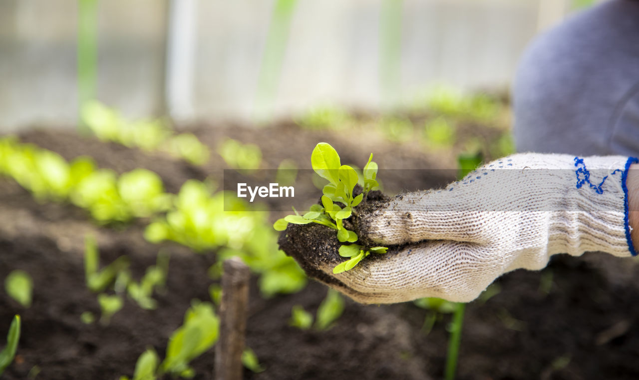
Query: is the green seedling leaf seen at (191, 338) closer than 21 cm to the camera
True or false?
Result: False
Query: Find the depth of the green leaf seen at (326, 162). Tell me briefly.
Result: Around 38.4 cm.
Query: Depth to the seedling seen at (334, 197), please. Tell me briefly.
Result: Around 39.6 cm.
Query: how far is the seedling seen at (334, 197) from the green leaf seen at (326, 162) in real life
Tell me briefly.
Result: Estimated: 2.4 cm.
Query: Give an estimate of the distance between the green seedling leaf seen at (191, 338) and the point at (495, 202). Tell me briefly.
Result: Looks like 25.1 cm.
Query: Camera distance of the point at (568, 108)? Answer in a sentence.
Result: I'd estimate 65.8 cm.
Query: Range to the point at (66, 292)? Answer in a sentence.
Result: It's roughly 61.0 cm from the lens.
